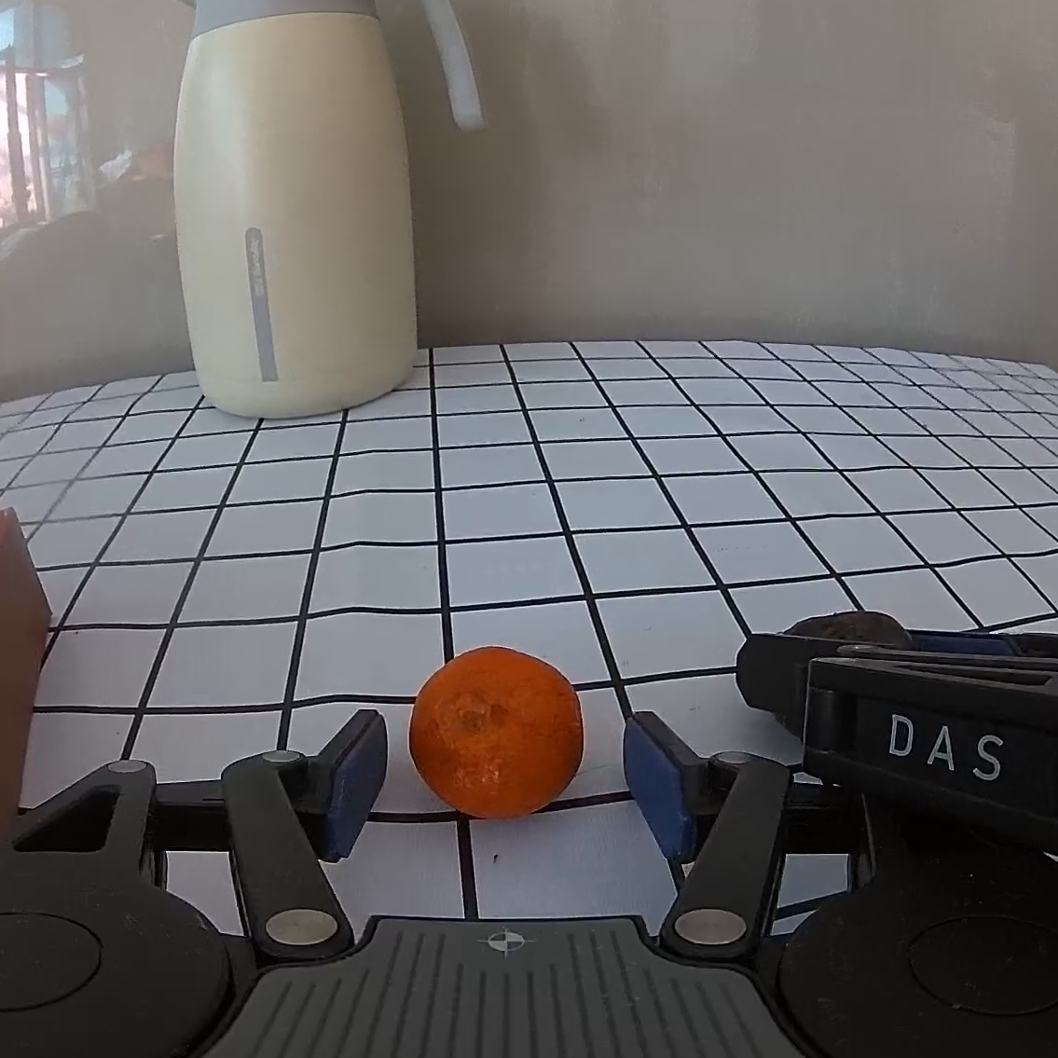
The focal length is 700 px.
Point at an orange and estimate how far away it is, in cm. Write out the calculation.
Pixel: (494, 723)
Edge pixels: (409, 732), (583, 732)
Span in the image = 583 - 409 = 174 px
Real span ≈ 3.6 cm
Depth = focal length * real span / span in the image = 700 * 3.6 / 174 = 14.5 cm
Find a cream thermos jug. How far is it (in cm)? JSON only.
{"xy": [292, 160], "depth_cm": 28.4}
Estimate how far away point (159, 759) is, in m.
0.170
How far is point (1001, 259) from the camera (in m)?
0.462
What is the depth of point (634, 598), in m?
0.229
